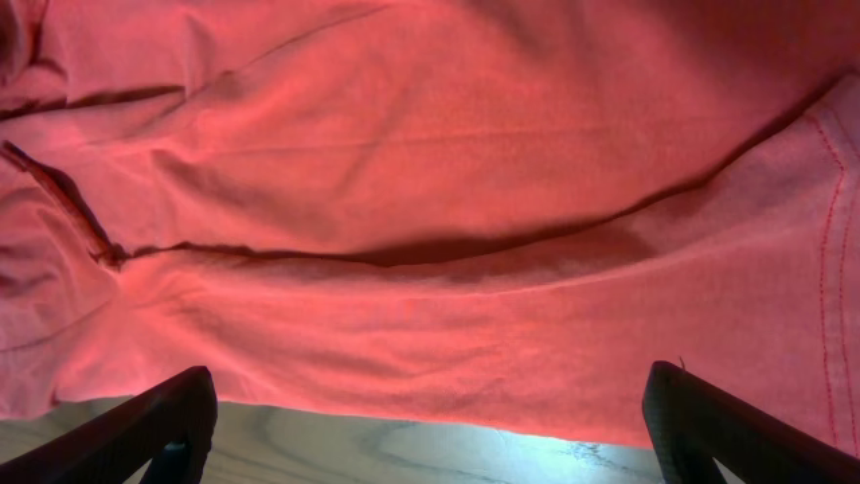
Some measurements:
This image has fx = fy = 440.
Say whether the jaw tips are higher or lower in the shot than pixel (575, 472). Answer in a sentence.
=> In the shot, the jaw tips appear higher than pixel (575, 472).
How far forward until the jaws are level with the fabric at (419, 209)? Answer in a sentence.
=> Projected onto the approach axis, the distance from the fingertips to the fabric comes to 149 millimeters.
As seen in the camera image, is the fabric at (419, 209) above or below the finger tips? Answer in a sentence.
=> In the camera image, the fabric at (419, 209) is above the finger tips.
